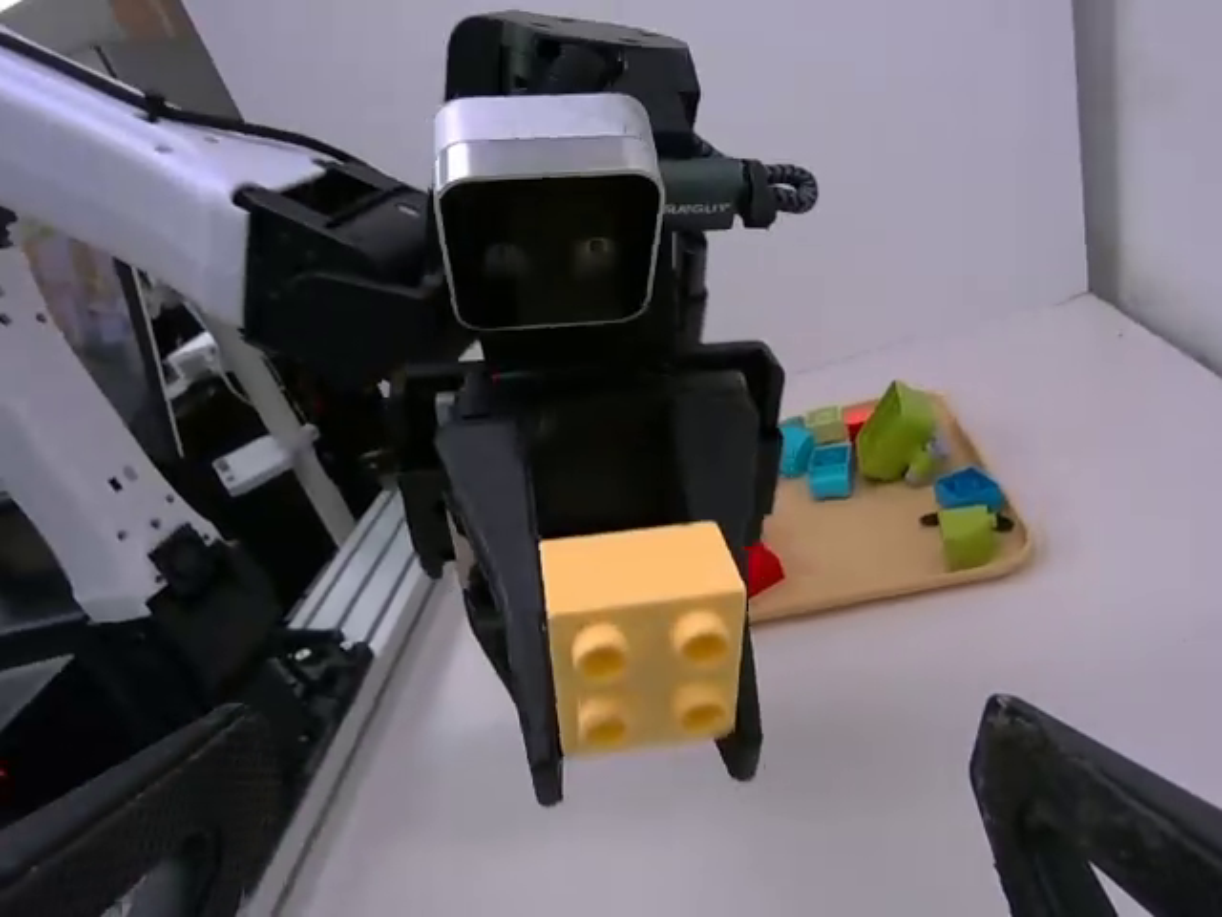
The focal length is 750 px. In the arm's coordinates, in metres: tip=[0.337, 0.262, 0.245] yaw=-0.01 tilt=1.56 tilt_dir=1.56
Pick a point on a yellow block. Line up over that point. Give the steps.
Yellow block: at (640, 652)
Where the gripper would land: below the image
Offset right in the image ~ 0.002 m
Offset up in the image ~ 0.024 m
Image right, in the arm's axes = (cos(yaw), sin(yaw)) = (cos(-0.01), sin(-0.01)) = (1.000, -0.010)
Image up, in the arm's axes = (-sin(yaw), cos(yaw)) = (0.010, 1.000)
Move = offset right * image right + offset up * image up = 0.002 * (1.000, -0.010) + 0.024 * (0.010, 1.000) = (0.002, 0.024) m
New position = tip + move = (0.337, 0.262) + (0.002, 0.024) = (0.339, 0.286) m
Distance to move = sqrt(0.002**2 + 0.024**2) = 0.024 m
Lined up before moving (within 0.02 m)? 0.024 >= 0.02, so no
